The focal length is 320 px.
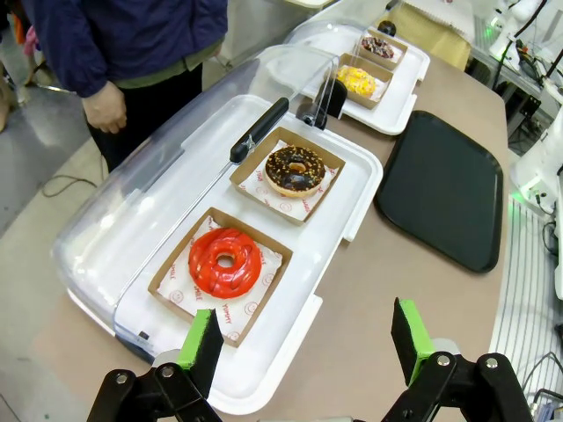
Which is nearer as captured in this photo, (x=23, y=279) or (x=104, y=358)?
(x=104, y=358)

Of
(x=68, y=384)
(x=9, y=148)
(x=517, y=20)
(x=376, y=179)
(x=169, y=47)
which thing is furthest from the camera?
(x=9, y=148)

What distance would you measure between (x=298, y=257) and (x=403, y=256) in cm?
16.9

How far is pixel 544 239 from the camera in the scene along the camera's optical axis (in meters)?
0.702

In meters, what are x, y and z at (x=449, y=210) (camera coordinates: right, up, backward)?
(0.308, 0.010, -0.532)

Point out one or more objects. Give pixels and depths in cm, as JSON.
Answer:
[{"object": "paper", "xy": [260, 178], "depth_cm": 49.4}, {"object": "chocolate donut", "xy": [294, 170], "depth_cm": 48.5}]

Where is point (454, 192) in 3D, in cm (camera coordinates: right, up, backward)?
(33.5, 4.4, -55.6)

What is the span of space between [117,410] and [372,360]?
0.379m

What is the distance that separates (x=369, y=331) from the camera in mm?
403

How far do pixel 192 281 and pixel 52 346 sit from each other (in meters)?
0.225

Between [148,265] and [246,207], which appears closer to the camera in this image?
[148,265]

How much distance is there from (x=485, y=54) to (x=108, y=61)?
1897 millimetres

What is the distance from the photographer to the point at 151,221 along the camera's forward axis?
435mm

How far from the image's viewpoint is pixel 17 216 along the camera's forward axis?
136.0 cm

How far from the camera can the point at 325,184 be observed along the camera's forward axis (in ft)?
1.652

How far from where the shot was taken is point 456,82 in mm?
798

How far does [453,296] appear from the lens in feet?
1.464

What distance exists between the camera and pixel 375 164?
526mm
